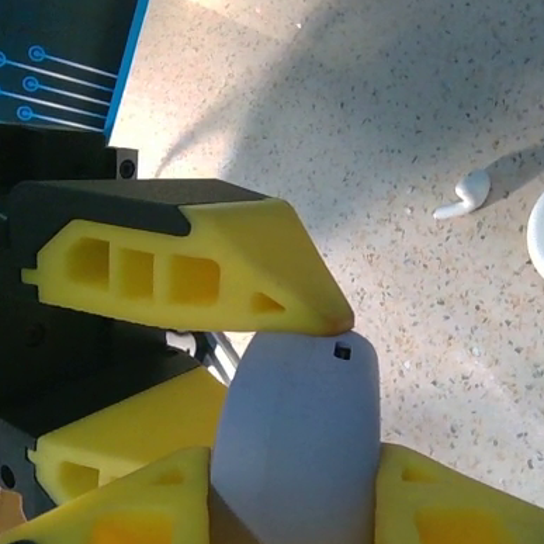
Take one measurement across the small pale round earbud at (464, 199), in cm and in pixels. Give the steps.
Real size ~ 2.8 cm
Edges: (446, 218), (489, 175)
Size in the image = sqrt((489 - 446)**2 + (218 - 175)**2) = 61 px
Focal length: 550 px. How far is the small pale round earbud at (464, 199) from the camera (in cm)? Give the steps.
Distance = focal length * real size / size in the image = 550 * 2.8 / 61 = 25.2 cm
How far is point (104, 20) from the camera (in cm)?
65.8
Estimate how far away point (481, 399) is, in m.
0.248
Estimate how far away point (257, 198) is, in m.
0.123
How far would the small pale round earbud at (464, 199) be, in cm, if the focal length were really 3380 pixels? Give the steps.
Distance = focal length * real size / size in the image = 3380 * 2.8 / 61 = 155.1 cm
